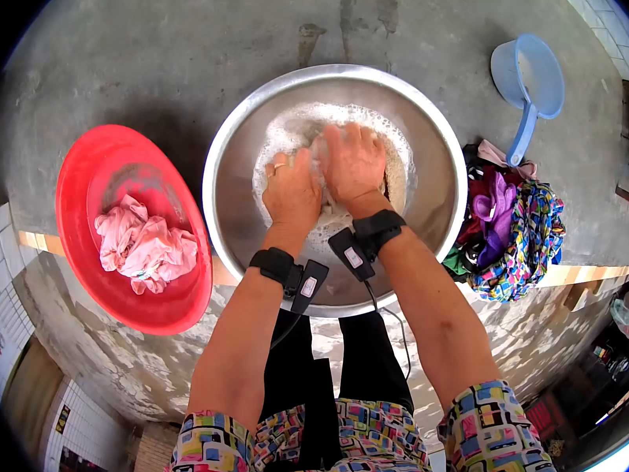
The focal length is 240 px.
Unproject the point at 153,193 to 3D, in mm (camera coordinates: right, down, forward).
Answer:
(-271, -73, 338)

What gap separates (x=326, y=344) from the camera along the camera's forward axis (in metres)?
1.160

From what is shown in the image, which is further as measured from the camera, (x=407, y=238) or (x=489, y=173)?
(x=489, y=173)

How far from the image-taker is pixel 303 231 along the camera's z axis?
0.305 meters

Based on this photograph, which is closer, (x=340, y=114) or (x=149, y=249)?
(x=340, y=114)

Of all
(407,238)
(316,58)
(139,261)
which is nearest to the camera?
(407,238)

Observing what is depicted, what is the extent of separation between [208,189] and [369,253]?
0.214 metres

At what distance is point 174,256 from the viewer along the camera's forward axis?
0.371 metres

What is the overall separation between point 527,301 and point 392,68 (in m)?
1.767

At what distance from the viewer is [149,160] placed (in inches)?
9.65

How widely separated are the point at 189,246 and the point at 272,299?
8.26 inches

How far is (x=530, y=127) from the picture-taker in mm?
233

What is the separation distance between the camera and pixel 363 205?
0.288 metres

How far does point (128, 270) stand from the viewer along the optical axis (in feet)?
1.089

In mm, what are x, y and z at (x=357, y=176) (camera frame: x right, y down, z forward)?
(55, -77, 303)

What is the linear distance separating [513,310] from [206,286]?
5.854ft

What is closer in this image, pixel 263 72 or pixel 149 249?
pixel 263 72

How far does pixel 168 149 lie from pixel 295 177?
0.239 m

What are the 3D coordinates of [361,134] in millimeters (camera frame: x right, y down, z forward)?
(62, -137, 304)

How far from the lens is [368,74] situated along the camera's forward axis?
0.218 m

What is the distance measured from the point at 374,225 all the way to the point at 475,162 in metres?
0.242

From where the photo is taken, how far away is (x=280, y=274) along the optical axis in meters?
0.277

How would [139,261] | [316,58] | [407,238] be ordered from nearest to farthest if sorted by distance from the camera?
[407,238], [316,58], [139,261]
